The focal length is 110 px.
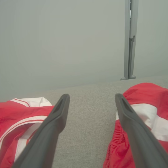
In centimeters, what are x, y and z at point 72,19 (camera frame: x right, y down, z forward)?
(-5.7, -34.0, 62.0)

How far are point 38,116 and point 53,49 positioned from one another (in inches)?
20.52

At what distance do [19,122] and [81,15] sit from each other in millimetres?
591

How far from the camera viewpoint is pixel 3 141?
0.20 m

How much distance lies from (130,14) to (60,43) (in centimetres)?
42.1

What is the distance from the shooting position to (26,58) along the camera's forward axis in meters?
0.70

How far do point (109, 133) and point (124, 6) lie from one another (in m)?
0.66

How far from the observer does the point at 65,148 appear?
0.22 metres

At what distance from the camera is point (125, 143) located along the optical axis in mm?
152

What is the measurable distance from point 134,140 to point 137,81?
0.40 m

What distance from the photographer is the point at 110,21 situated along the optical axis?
62.6 centimetres

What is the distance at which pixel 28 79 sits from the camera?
751 millimetres

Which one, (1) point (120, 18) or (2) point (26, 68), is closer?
(1) point (120, 18)

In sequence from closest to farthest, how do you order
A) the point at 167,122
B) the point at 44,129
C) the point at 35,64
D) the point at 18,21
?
the point at 44,129 → the point at 167,122 → the point at 18,21 → the point at 35,64

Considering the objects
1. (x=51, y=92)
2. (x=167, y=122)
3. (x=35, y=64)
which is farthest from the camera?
(x=35, y=64)

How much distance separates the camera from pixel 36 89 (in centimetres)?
77.9

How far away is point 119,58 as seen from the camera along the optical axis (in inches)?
28.03

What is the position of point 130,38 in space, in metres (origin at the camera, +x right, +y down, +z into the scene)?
(0.277, -0.274, 0.673)

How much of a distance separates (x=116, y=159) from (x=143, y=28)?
729 mm

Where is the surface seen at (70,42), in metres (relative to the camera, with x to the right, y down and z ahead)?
(-0.076, -0.233, 0.667)

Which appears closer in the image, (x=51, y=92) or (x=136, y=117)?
(x=136, y=117)

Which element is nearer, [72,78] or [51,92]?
[51,92]

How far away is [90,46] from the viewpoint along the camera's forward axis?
2.220 ft
